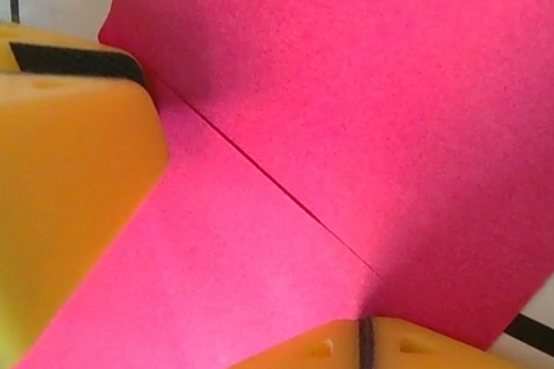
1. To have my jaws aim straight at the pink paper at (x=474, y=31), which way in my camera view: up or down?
It has to go up to point at the pink paper at (x=474, y=31).
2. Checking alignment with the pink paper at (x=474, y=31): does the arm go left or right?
The answer is right.
